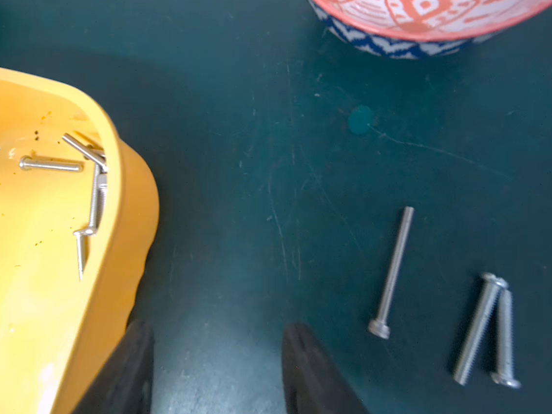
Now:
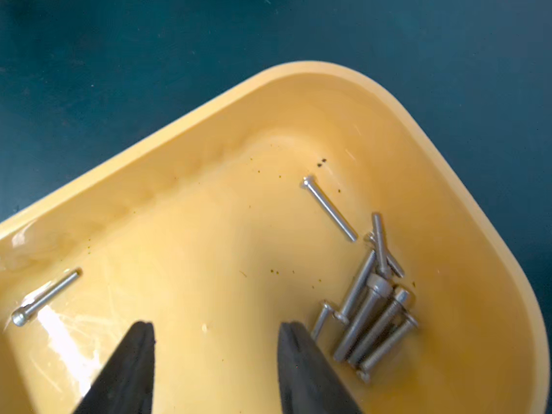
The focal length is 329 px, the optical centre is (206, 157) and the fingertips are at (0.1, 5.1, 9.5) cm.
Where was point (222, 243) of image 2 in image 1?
out of view
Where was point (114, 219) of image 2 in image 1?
out of view
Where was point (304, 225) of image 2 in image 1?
[43, 191]
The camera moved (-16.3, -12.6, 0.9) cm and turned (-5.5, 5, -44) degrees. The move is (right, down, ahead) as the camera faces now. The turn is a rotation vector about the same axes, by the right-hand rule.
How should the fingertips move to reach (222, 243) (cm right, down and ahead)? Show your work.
Match in image 1: out of view, so can't triangulate
Estimated depth ≈ 19.4 cm
Right of the camera ≈ 0.9 cm
Down from the camera ≈ 4.7 cm
Offset = (right, down, depth) - fingertips = (0.9, 4.7, 19.4) - (0.1, 5.1, 9.5) = (0.8, -0.4, 9.9) cm
Would the fingertips close on that exact spot? no
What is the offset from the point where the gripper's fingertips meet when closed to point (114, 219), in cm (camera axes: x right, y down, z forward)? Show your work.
Match in image 1: out of view, so can't triangulate
Estimated depth ≈ 18.1 cm
Right of the camera ≈ -5.1 cm
Down from the camera ≈ 3.2 cm
Offset = (right, down, depth) - fingertips = (-5.1, 3.2, 18.1) - (0.1, 5.1, 9.5) = (-5.2, -1.9, 8.6) cm
Would the fingertips close on that exact spot? no
